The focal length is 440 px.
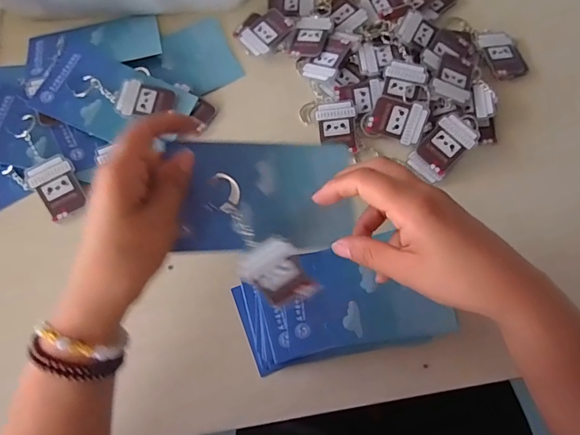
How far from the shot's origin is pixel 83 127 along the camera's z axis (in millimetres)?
429

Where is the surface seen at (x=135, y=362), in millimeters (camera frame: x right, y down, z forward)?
(-141, 133, 402)

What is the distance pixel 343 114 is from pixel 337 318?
19.9 cm

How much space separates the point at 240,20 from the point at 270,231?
298 millimetres

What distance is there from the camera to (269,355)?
0.35 meters

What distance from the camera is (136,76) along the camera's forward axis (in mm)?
446

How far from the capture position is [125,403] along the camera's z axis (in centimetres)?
38.4

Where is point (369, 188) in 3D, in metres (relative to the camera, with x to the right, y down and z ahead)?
(0.048, -0.017, 0.261)

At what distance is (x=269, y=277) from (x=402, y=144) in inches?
7.84

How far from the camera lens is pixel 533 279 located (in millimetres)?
251

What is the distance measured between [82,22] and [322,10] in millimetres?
253

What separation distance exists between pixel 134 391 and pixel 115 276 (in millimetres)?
188

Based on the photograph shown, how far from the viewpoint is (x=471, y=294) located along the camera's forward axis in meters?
0.25

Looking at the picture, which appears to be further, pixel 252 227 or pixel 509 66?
pixel 509 66

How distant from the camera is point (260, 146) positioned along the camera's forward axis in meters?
0.32

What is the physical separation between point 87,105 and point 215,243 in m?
0.23

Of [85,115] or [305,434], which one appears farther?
[305,434]

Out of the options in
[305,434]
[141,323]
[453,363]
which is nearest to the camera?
[453,363]

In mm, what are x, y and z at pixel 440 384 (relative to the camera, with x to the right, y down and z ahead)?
(123, 137, 346)

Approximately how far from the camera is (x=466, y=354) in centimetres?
34.4

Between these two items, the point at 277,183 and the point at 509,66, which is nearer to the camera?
the point at 277,183

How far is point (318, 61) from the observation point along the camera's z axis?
0.45 meters

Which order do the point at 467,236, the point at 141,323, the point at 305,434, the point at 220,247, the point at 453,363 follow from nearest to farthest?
the point at 467,236
the point at 220,247
the point at 453,363
the point at 141,323
the point at 305,434
